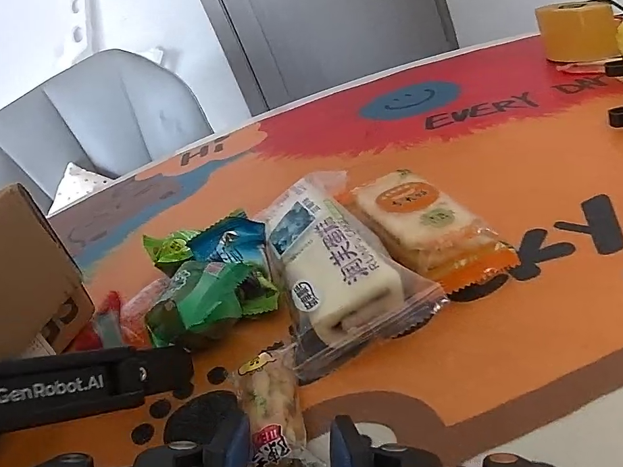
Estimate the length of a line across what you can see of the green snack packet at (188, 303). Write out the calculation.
True size ≈ 3.7 cm
Opposite edges: (158, 301), (241, 309)
Size in pixels = √((241 - 158)² + (309 - 301)²) = 83 px
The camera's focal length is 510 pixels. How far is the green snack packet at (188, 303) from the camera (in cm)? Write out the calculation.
Depth = focal length × true size / size in pixels = 510 × 3.7 / 83 = 22.7 cm
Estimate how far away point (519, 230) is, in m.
0.228
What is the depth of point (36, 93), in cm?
89.9
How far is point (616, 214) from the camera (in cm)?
20.8
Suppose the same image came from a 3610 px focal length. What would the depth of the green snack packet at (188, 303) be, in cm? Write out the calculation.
Depth = focal length × true size / size in pixels = 3610 × 3.7 / 83 = 160.9 cm
